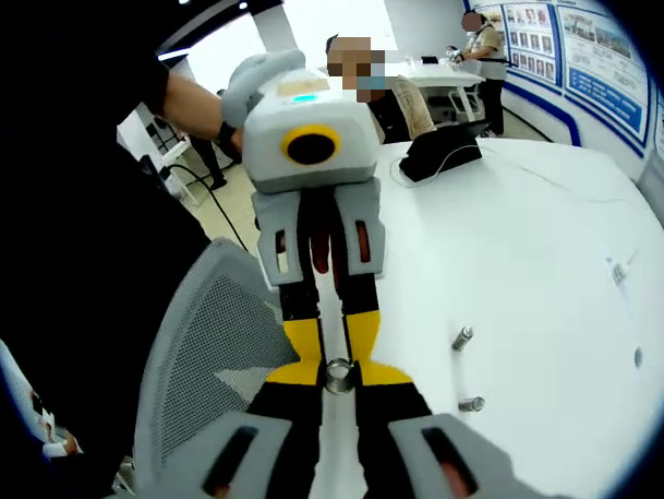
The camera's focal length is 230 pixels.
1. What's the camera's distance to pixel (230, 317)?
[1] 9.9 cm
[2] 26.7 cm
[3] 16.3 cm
[2]
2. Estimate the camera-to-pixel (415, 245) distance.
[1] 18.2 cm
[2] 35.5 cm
[2]
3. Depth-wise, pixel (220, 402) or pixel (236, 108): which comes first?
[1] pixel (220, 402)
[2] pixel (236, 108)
[2]
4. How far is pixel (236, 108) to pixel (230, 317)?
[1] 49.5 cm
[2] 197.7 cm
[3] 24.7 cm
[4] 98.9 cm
[3]
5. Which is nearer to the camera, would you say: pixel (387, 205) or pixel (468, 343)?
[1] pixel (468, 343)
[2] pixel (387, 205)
[1]
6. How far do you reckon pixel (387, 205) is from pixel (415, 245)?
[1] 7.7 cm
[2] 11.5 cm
[2]
